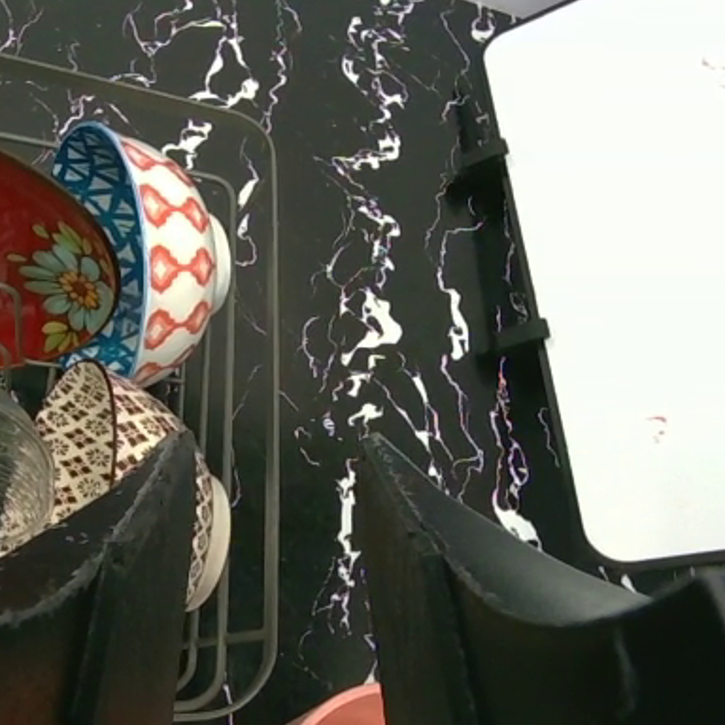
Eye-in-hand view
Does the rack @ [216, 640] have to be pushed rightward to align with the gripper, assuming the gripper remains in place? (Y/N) Y
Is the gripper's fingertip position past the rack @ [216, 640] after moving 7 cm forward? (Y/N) Y
